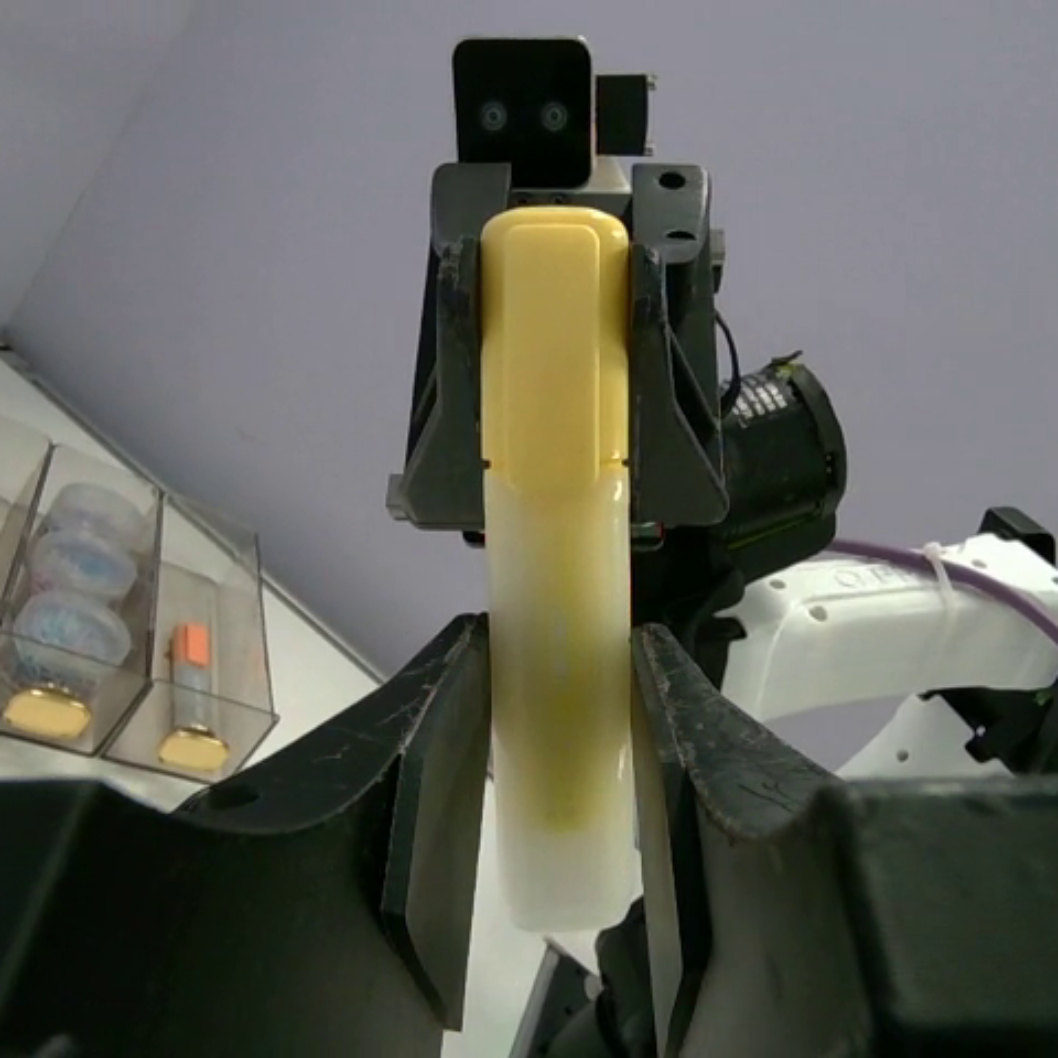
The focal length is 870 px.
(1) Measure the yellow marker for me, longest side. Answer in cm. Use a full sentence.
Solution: Along its longest axis, the yellow marker measures 11.9 cm.
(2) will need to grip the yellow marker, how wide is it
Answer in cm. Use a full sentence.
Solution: The width of the yellow marker is 2.2 cm.
